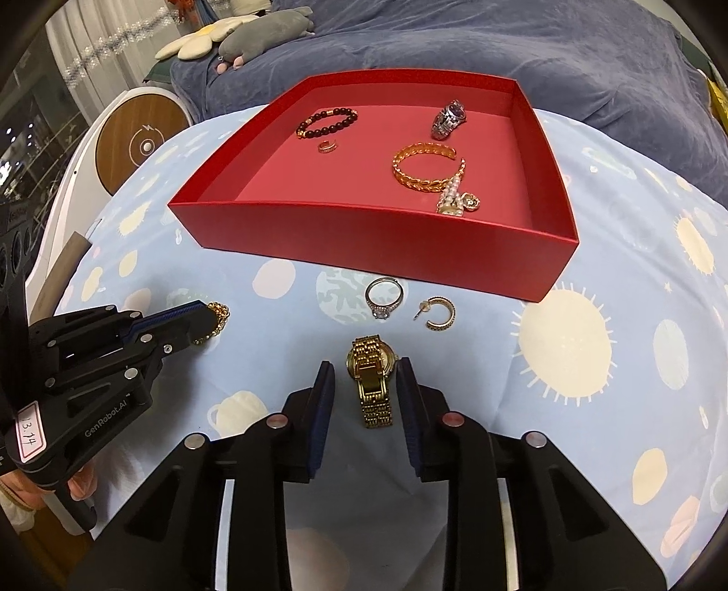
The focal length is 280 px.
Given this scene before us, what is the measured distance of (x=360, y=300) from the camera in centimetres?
15.0

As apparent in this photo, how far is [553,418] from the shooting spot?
100 millimetres

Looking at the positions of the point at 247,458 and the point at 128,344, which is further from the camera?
the point at 128,344

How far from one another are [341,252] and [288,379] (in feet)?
0.236

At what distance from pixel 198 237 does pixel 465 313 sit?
0.624ft

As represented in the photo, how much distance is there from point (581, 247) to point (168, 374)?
0.281 metres

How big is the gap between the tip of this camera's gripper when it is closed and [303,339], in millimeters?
39

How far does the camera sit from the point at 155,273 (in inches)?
7.76

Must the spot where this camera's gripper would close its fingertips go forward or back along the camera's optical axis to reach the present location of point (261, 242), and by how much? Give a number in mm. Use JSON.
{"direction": "forward", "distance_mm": 34}

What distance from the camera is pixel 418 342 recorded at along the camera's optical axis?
13.3 centimetres

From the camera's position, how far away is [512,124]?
0.725 feet

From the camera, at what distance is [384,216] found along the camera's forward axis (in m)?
0.115

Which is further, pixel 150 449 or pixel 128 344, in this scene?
pixel 150 449

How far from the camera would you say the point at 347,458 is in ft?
0.359

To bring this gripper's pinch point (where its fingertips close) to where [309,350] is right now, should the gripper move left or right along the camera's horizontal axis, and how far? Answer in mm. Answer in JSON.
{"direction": "left", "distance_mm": 29}

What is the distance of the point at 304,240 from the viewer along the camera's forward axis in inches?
5.86

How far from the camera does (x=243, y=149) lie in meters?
0.209

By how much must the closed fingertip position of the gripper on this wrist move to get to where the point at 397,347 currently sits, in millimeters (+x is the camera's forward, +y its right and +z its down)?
(4, 15, -11)

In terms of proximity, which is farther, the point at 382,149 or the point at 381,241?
the point at 382,149

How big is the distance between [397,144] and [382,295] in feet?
0.504

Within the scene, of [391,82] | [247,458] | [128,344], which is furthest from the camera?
[391,82]

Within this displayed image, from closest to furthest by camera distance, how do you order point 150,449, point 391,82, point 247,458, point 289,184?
point 247,458
point 150,449
point 289,184
point 391,82

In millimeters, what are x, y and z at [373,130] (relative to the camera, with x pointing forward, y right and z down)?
(244, 9, -164)

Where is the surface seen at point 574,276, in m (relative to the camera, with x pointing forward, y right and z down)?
(0.133, 0.126, -0.011)

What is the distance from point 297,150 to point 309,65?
2.216 ft

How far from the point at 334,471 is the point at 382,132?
27.4cm

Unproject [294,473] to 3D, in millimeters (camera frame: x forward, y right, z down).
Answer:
(63, -19, 48)
